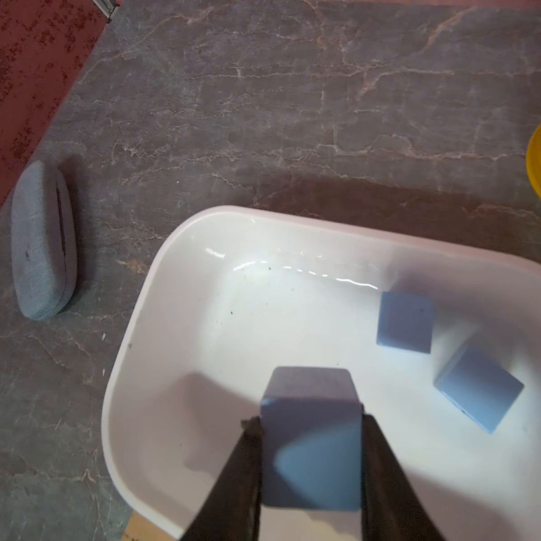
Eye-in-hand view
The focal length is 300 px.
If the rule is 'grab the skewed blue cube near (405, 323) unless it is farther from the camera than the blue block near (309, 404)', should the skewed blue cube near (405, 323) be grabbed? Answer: no
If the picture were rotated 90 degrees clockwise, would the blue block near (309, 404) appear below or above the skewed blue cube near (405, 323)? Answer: above
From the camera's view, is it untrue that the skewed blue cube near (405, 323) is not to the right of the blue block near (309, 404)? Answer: yes
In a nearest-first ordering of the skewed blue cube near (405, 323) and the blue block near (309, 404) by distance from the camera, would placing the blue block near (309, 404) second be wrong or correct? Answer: wrong
